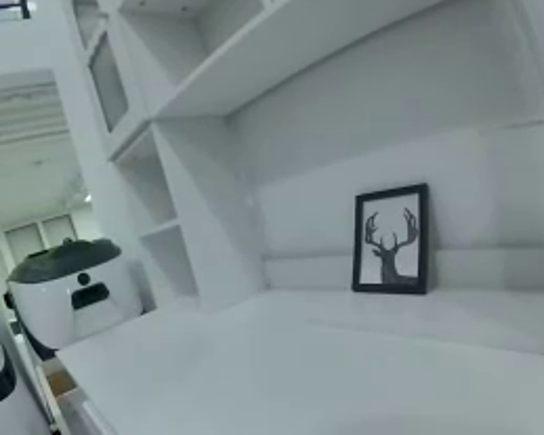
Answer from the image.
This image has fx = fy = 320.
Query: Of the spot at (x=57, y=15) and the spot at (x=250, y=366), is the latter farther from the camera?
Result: No.
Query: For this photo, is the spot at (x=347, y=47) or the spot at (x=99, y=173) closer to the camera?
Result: The spot at (x=347, y=47).
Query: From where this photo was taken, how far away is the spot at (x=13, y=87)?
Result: About 1.858 meters.
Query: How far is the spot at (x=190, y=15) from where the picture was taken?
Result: About 0.913 meters.
